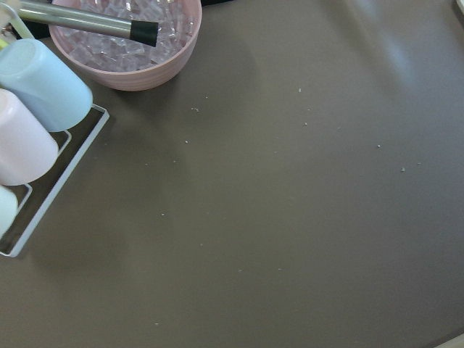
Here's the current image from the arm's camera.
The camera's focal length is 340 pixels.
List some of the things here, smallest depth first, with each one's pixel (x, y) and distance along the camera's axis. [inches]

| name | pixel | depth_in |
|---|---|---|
| light pink cup | [27, 151] | 13.6 |
| blue plastic cup | [56, 96] | 14.2 |
| pink bowl | [150, 77] | 17.3 |
| cup drying rack | [35, 198] | 17.6 |

